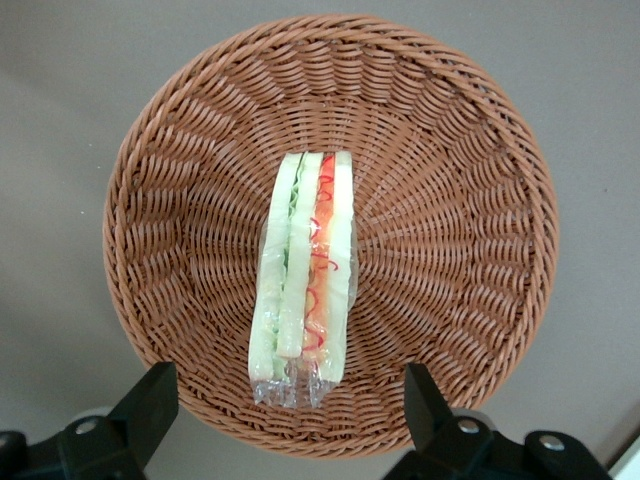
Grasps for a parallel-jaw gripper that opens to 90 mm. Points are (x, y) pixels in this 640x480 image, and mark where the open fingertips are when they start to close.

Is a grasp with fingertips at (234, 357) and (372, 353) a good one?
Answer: Yes

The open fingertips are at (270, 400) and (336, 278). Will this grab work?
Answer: No

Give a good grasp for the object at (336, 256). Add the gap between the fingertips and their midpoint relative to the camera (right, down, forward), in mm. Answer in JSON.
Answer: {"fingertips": [[221, 291], [383, 300]], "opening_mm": 89, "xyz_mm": [-11, 28, 212]}

